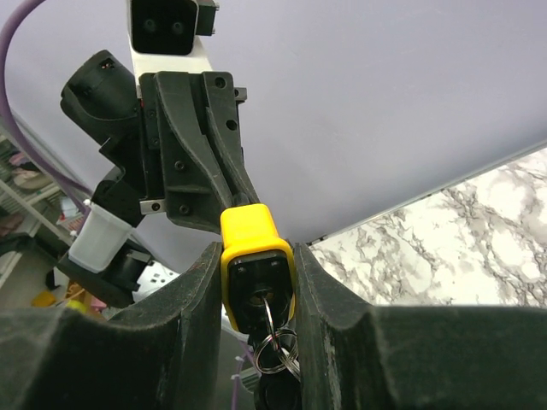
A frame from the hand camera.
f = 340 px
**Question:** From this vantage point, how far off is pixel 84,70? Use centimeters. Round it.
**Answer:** 27 cm

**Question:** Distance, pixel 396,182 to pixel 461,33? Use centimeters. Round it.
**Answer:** 32 cm

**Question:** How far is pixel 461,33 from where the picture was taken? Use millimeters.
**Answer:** 608 mm

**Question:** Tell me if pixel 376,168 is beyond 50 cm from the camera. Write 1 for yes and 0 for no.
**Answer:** 1

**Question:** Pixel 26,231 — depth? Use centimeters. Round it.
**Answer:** 222 cm

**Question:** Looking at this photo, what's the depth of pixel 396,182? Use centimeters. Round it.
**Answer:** 78 cm

